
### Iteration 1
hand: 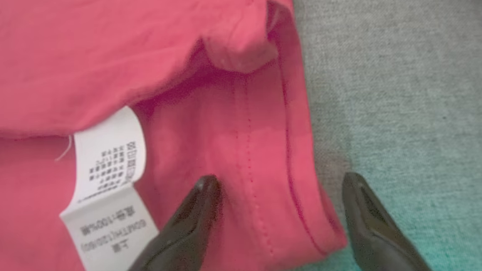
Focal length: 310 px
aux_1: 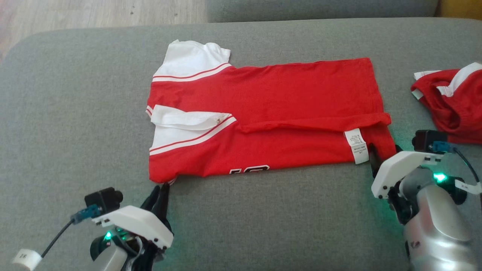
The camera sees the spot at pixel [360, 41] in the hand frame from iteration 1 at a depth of 12.1 centimetres.
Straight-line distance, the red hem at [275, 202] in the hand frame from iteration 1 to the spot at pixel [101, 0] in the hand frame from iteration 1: 13.9 centimetres.

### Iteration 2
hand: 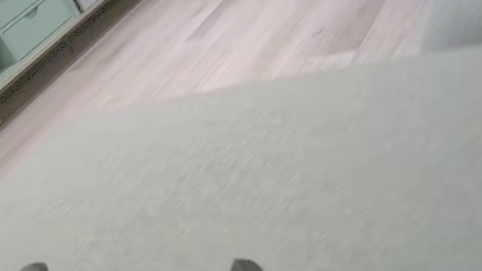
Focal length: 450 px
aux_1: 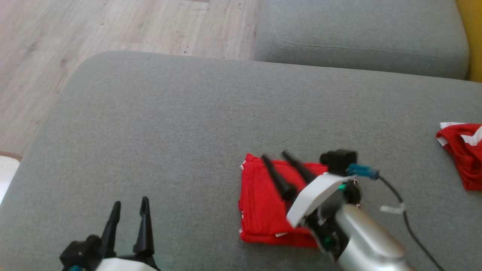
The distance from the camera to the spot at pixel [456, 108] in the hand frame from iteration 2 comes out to 29.3 centimetres.
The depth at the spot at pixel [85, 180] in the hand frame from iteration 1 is 10.0 centimetres.
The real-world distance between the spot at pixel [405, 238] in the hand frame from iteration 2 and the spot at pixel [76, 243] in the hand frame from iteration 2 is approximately 21.9 centimetres.
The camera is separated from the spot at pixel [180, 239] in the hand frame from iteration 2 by 27.2 centimetres.
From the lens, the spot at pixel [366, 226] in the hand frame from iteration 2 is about 23.2 centimetres away.
